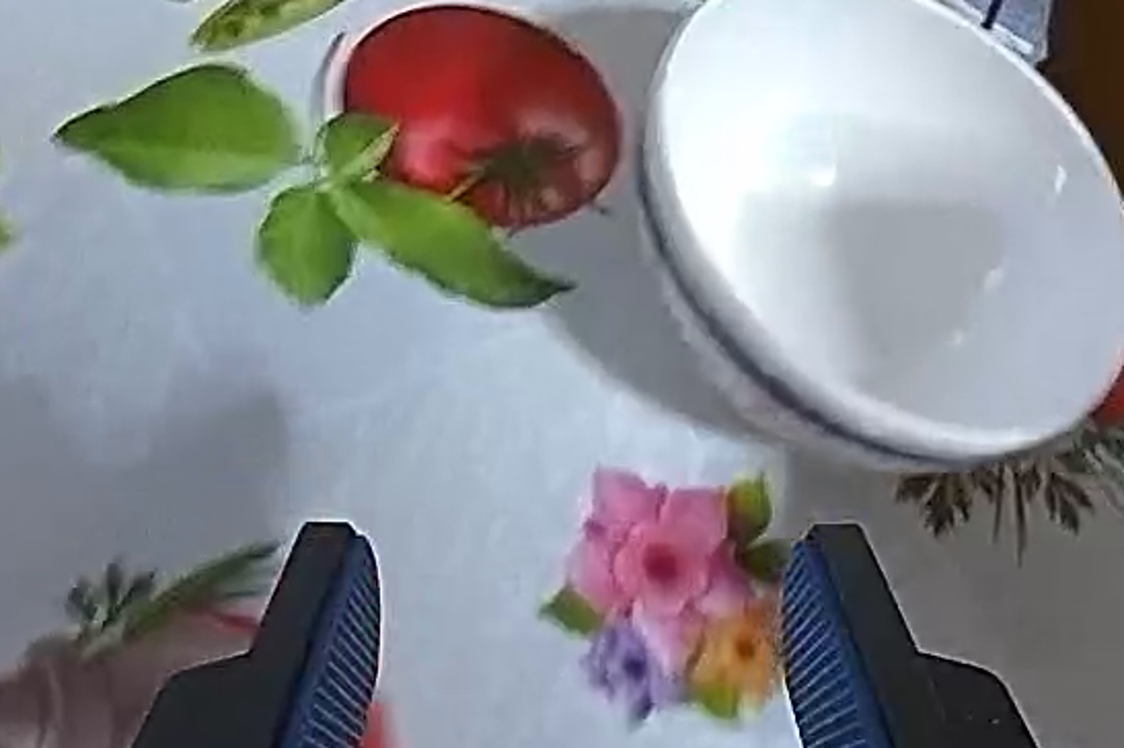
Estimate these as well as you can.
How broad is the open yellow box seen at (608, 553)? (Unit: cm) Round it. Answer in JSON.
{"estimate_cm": null}

